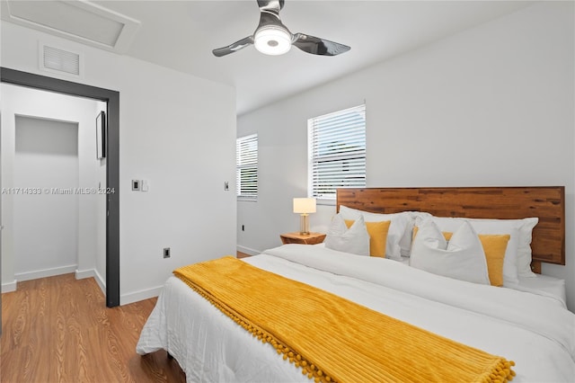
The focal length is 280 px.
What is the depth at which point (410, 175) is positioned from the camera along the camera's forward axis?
9.48 feet

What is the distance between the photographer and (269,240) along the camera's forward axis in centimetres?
460

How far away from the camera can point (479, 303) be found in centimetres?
141

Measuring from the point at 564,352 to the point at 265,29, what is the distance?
7.39 feet

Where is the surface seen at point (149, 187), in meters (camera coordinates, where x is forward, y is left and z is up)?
(3.12, 1.54, 0.05)

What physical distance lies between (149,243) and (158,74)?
192 cm

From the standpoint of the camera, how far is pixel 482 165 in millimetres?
2410

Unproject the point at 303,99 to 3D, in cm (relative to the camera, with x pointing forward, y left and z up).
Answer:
(404, -23, 133)

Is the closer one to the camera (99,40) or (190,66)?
(99,40)

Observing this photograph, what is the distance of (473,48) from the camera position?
2453 millimetres

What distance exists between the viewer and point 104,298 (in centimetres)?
308

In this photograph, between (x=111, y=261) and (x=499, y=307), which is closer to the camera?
(x=499, y=307)

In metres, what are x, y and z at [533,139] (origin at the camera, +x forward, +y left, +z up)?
(2.16, -1.90, 0.40)

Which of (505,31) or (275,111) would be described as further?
(275,111)

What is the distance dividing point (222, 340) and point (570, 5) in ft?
10.5

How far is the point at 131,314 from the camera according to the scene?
2.72 meters

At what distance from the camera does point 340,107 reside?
11.6ft

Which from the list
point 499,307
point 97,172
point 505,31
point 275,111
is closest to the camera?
point 499,307

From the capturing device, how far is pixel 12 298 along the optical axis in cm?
307

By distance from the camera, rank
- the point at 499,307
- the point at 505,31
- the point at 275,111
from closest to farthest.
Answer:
the point at 499,307 → the point at 505,31 → the point at 275,111

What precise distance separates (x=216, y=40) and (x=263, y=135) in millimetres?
2198

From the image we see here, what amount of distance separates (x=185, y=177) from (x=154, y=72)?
1.23 m

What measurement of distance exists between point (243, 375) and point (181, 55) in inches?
117
